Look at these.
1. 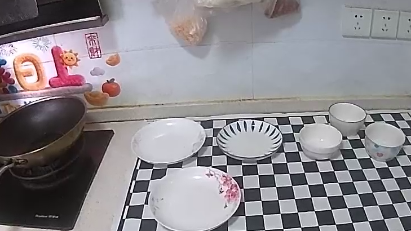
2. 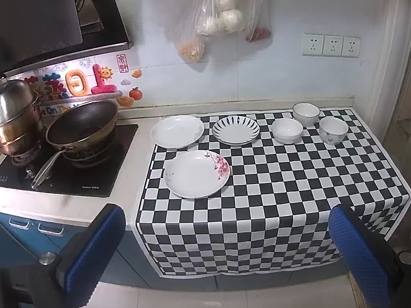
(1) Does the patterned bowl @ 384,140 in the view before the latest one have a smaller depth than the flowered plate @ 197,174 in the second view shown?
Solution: No
